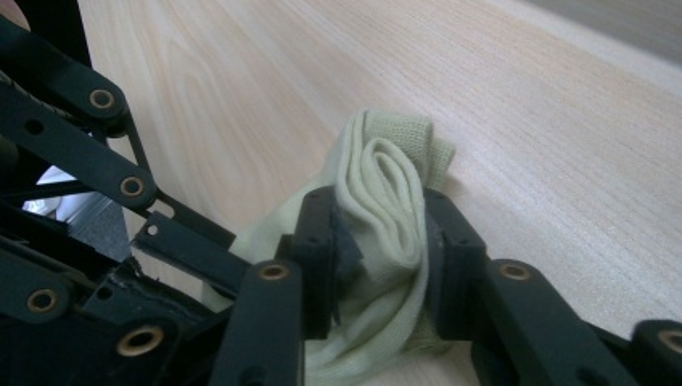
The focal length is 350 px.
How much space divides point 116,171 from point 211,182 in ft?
0.27

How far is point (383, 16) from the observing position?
0.16 meters

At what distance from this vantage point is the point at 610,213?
0.10 meters

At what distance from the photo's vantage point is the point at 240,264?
0.09 meters

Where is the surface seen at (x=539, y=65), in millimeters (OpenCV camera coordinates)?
(70, -45, 123)

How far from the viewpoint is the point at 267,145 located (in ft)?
0.53

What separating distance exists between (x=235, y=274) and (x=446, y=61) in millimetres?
112

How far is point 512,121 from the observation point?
0.388 ft

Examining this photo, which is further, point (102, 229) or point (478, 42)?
point (102, 229)

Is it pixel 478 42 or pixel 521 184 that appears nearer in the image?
pixel 521 184

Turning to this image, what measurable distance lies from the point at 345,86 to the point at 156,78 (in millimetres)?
143

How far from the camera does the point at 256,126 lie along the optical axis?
16.9 centimetres

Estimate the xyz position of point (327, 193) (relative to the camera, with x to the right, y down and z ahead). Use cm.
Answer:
(-0.3, 0.0, 8.8)

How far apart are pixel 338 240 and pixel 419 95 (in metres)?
0.08

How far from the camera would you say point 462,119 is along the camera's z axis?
12.6cm

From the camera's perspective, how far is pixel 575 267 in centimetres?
9.5

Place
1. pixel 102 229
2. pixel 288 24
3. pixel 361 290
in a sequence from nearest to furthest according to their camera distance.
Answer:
1. pixel 361 290
2. pixel 288 24
3. pixel 102 229

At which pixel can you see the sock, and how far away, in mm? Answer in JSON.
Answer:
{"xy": [383, 185], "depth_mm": 86}

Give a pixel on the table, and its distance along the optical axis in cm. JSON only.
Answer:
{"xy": [523, 105], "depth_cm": 11.9}
